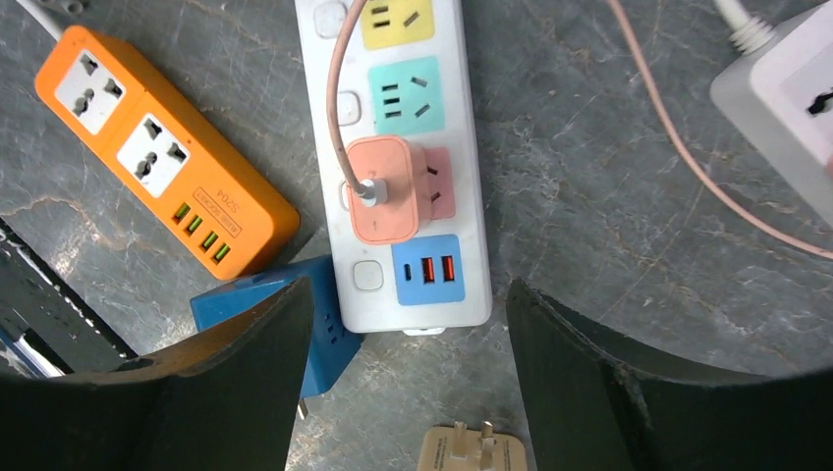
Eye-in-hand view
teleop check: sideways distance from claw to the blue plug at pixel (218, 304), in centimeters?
9.1 cm to the left
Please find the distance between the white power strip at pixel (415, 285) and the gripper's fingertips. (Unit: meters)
0.064 m
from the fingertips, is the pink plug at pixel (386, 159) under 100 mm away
yes
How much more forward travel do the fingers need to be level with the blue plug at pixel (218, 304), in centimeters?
1.9 cm
